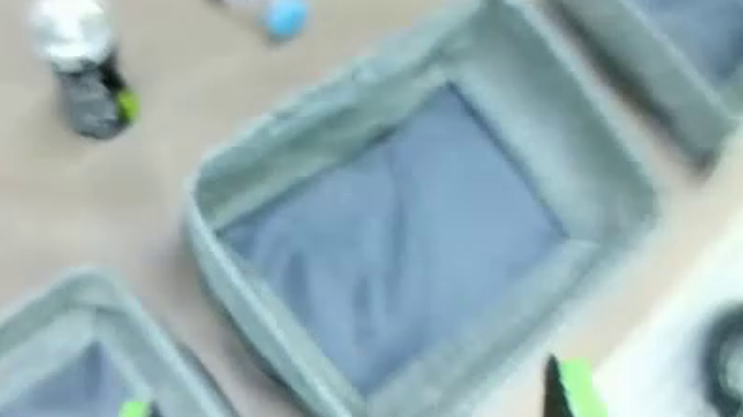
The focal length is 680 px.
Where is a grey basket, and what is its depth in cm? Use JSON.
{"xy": [394, 233], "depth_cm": 51.0}
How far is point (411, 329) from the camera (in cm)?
48.9
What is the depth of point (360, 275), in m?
0.497
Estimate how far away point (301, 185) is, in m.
0.512
